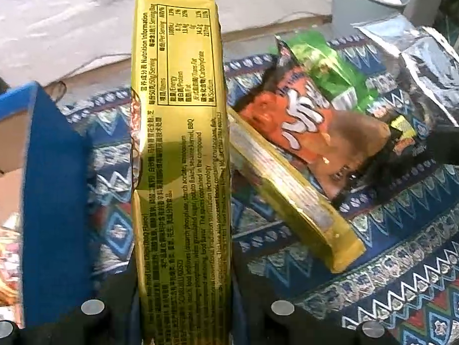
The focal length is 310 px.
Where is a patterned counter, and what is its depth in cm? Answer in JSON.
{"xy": [411, 283], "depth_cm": 22.2}
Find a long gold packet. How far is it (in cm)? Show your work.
Position in the image: (179, 144)
Opposite edges: (133, 206), (230, 205)
Size in pixels = √((230 − 133)² + (206 − 205)²) = 97 px
Actual size ≈ 2.9 cm
Distance from the camera = focal length × actual size ÷ size in pixels = 310 × 2.9 ÷ 97 = 9.3 cm
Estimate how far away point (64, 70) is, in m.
0.896
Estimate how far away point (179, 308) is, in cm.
8.8
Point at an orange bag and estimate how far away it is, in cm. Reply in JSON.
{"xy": [311, 139], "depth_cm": 27.0}
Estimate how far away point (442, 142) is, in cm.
10.5
